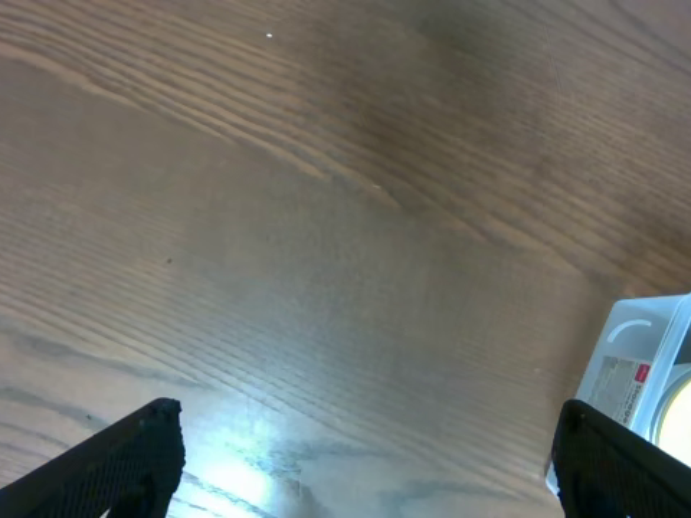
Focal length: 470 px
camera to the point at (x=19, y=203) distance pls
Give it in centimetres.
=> 36.0 cm
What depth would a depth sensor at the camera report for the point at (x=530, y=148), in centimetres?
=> 37.7 cm
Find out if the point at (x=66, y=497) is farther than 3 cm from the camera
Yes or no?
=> yes
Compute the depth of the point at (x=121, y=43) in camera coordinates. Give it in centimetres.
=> 37.1 cm
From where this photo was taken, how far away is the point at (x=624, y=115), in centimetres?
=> 38.1 cm
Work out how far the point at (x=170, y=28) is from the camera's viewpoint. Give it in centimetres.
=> 37.3 cm
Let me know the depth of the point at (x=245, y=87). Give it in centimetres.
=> 37.2 cm
